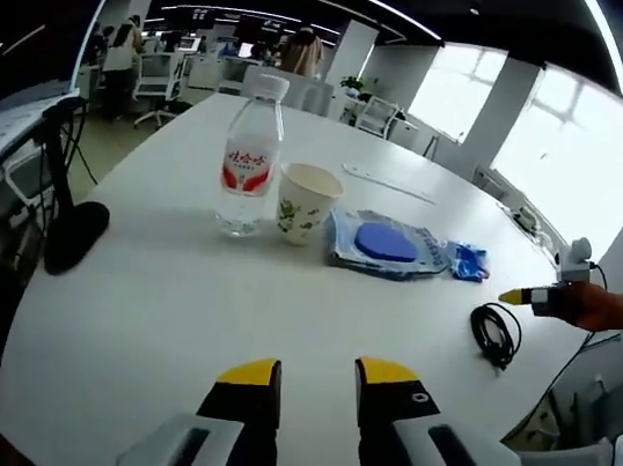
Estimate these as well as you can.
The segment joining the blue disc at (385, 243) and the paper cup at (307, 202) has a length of 5.8 in.
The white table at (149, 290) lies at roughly 7.1 in from the camera.
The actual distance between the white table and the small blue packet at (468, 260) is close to 20.2 in.
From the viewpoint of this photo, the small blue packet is 16.7 in away.
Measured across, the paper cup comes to 2.3 in.
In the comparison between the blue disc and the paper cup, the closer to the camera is the paper cup.
